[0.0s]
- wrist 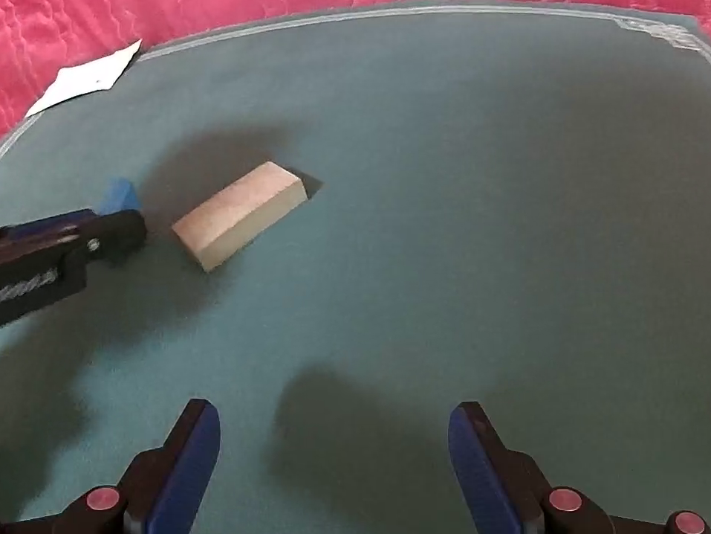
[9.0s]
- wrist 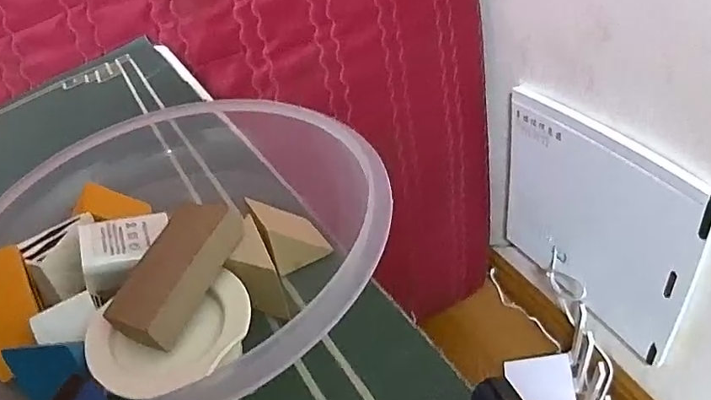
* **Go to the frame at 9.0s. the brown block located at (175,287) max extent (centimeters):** 6
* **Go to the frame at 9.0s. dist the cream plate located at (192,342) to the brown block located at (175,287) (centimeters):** 2
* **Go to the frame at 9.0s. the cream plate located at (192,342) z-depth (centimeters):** 19
